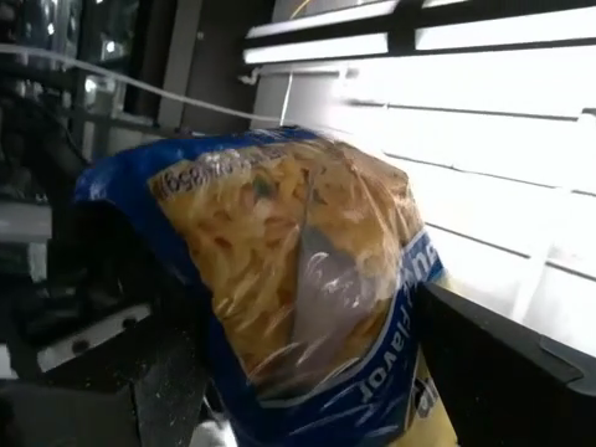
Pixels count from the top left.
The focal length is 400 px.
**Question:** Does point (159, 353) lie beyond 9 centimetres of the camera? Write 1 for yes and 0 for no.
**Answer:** 0

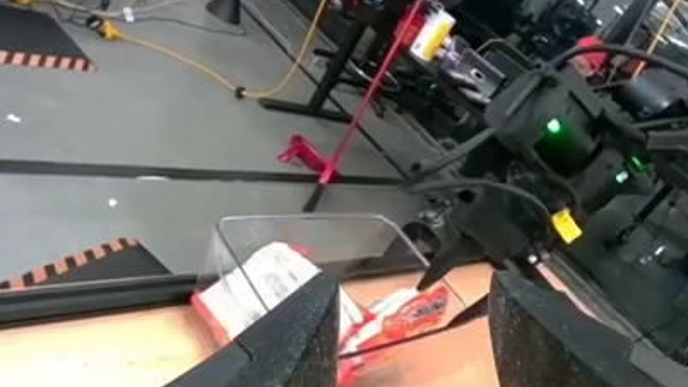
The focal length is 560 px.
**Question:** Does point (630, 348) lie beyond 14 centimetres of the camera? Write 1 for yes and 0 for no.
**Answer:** 0

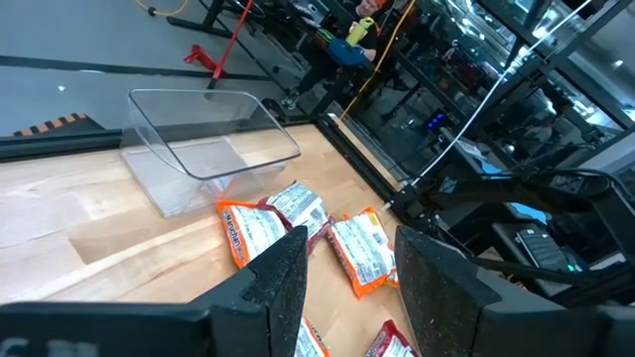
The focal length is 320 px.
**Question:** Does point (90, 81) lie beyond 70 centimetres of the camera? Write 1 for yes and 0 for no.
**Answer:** 1

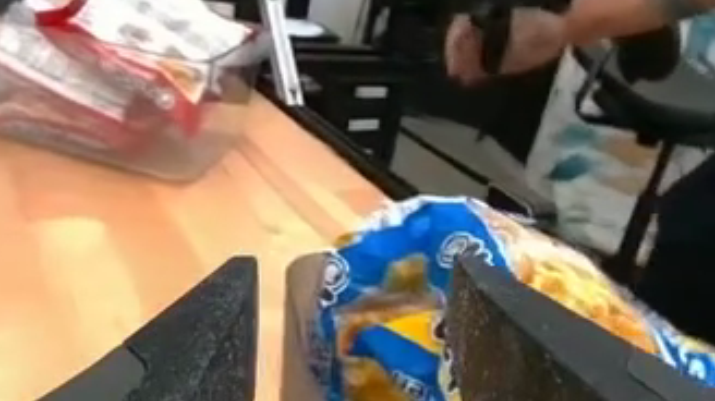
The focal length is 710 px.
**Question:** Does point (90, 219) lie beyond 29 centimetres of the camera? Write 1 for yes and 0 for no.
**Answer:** 1

